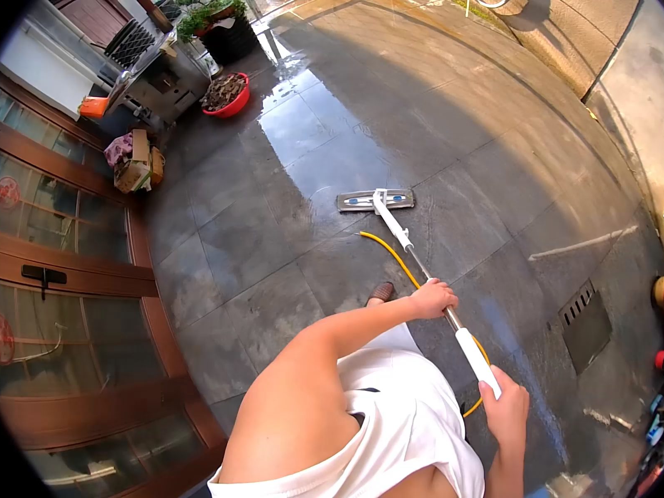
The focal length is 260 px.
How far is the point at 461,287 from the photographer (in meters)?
1.31

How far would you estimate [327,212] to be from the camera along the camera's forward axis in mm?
1526

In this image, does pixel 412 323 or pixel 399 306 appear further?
pixel 412 323

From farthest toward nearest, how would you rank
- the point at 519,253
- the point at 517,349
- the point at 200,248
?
1. the point at 200,248
2. the point at 519,253
3. the point at 517,349

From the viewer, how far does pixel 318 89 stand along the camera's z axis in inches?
69.00

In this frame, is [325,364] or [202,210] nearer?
[325,364]

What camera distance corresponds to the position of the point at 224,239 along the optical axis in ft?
5.46

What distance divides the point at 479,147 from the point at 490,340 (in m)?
1.24

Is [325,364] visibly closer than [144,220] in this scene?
Yes

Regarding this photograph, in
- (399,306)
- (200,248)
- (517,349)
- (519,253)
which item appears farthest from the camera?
(200,248)

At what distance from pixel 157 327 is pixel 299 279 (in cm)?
115.1

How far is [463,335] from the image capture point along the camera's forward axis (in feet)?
1.45

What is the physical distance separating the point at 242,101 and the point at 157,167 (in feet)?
3.27

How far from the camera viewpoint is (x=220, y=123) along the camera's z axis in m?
1.86

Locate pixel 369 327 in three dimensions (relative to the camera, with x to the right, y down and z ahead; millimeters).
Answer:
(67, 141, 442)

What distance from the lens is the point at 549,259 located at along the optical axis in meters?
1.17

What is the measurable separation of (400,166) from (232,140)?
52.29 inches

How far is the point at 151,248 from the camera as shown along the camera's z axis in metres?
1.78

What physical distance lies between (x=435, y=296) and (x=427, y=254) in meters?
0.91

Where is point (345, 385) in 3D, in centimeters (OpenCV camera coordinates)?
(1.9, 23.0, 38.4)

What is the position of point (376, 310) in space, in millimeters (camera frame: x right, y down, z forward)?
(81, 114, 460)

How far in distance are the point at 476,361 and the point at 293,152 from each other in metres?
1.65

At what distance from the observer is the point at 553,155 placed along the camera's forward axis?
1183 mm
